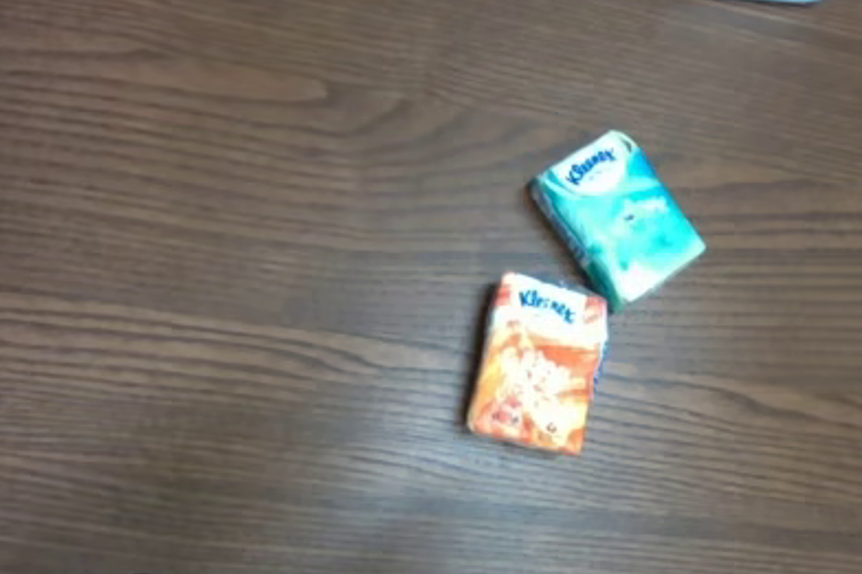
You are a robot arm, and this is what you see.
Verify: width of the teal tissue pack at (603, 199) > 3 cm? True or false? True.
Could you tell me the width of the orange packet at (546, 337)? 5.3 cm.
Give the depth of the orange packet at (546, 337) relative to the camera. 32.0 cm.
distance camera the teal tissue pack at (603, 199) 33.8 cm.
